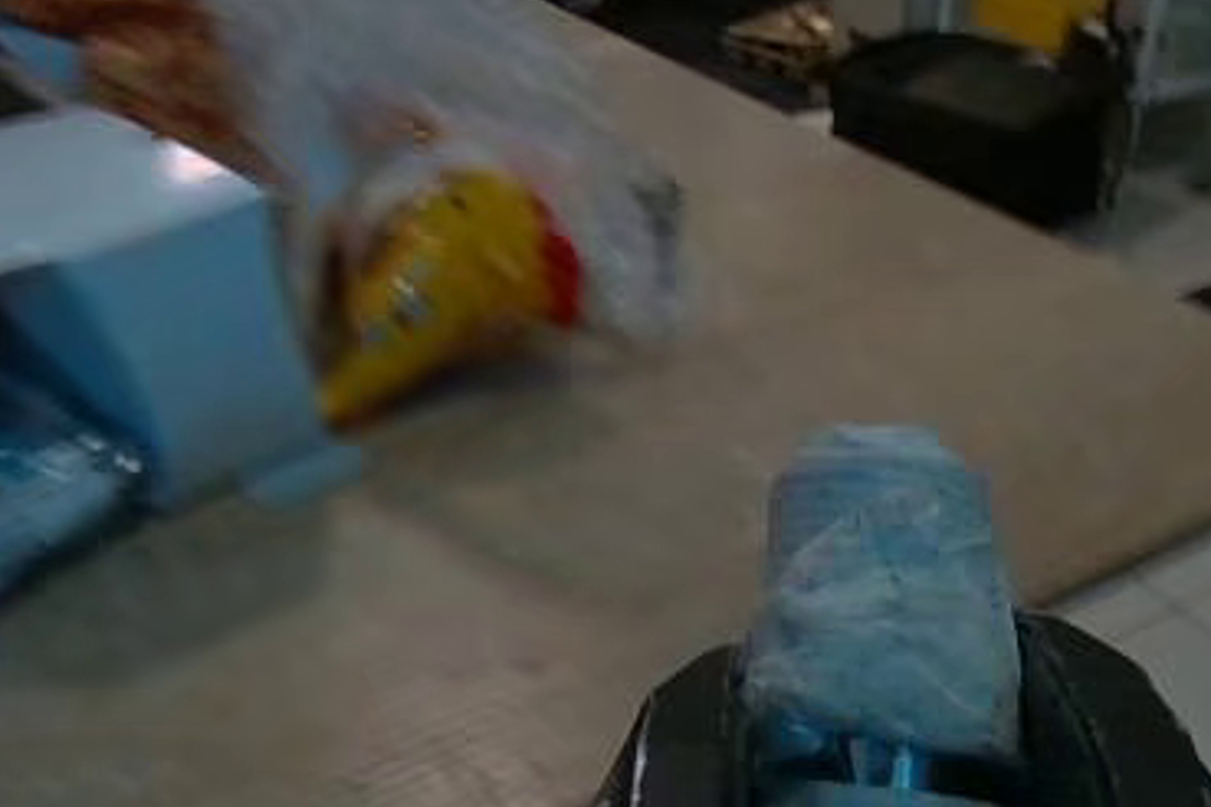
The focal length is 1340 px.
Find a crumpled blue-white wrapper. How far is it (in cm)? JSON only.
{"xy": [877, 572], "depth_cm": 9.8}
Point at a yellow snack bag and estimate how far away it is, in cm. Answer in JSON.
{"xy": [438, 280], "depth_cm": 36.3}
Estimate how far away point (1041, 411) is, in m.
0.40
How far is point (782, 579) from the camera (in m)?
0.10
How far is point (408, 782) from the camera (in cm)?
27.4
